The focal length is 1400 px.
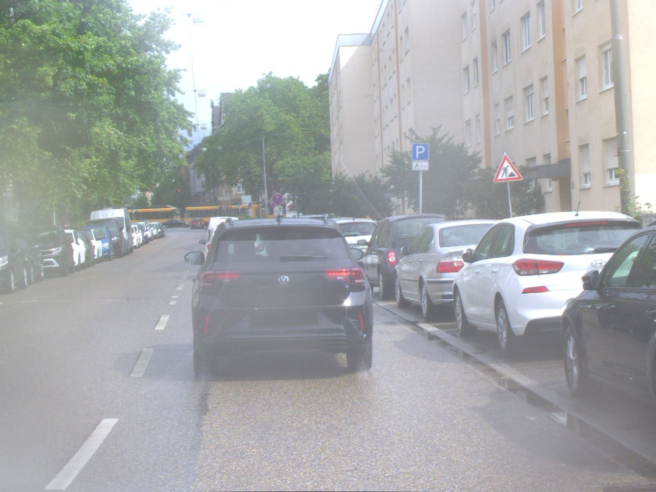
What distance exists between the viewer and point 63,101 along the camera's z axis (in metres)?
43.2

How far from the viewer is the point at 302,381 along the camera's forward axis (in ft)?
42.9

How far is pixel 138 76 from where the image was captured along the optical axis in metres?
45.9

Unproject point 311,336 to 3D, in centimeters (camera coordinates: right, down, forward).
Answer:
(-15, 83, 1284)

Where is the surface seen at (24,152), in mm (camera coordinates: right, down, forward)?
(-13356, -4079, 61564)

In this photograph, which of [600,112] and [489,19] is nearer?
[600,112]

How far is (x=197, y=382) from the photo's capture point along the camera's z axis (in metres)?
13.1

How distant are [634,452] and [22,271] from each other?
24.3 m

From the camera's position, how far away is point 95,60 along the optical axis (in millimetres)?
43345

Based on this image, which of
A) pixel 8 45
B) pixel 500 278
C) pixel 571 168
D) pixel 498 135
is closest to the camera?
pixel 500 278

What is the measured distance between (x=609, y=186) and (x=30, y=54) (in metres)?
18.6

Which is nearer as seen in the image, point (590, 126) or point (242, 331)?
point (242, 331)

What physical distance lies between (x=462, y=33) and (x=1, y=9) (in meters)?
33.9

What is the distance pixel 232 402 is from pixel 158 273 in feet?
4.48

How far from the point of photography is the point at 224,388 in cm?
1288

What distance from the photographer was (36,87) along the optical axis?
143 ft

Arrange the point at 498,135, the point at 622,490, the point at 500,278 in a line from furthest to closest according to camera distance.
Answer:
the point at 498,135
the point at 500,278
the point at 622,490

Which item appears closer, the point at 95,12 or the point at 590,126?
the point at 590,126

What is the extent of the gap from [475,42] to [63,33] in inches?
1378

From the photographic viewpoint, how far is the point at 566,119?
4893 cm

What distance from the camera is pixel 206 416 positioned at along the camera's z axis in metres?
12.8

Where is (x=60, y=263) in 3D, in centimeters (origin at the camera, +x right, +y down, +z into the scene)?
(-798, 53, 4183)

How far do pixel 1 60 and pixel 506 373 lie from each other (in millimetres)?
37547
